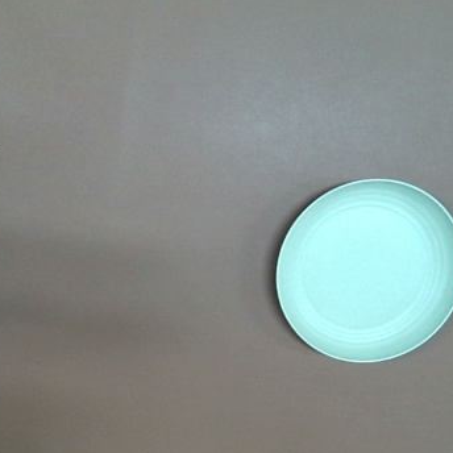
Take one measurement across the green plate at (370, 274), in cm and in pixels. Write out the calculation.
Physical size ≈ 22.4 cm
Opposite edges: (371, 179), (371, 361)
Size in the image = 361 - 179 = 182 px
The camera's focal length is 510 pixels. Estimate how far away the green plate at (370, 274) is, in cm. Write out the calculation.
Distance = focal length · physical size / size in the image = 510 · 22.4 / 182 = 62.8 cm
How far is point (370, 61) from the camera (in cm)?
57.4
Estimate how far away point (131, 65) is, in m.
0.588
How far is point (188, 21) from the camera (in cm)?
57.4
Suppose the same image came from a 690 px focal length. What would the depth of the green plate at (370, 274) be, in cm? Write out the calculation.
Distance = focal length · physical size / size in the image = 690 · 22.4 / 182 = 84.9 cm
